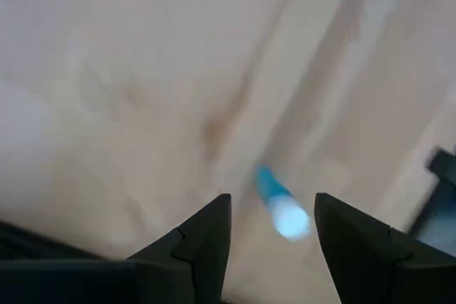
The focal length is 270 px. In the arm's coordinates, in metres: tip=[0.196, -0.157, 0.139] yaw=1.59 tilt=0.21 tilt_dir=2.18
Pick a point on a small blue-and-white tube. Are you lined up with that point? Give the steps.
Small blue-and-white tube: at (279, 203)
Where the gripper would land: (229, 137)
Error right in the picture ≈ 0.025 m
Error up in the picture ≈ -0.032 m
Picture right, in the arm's axes = (cos(yaw), sin(yaw)) = (cos(1.59), sin(1.59)) = (-0.019, 1.000)
Picture up, in the arm's axes = (-sin(yaw), cos(yaw)) = (-1.000, -0.019)
Move = error right * picture right + error up * picture up = 0.025 * (-0.019, 1.000) + (-0.032) * (-1.000, -0.019) = (0.032, 0.026) m
Target = tip + move = (0.196, -0.157) + (0.032, 0.026) = (0.228, -0.131) m
Length of the move = sqrt(0.032^2 + 0.026^2) = 0.041 m
Lined up (within 0.02 m)? 0.041 >= 0.02, so no
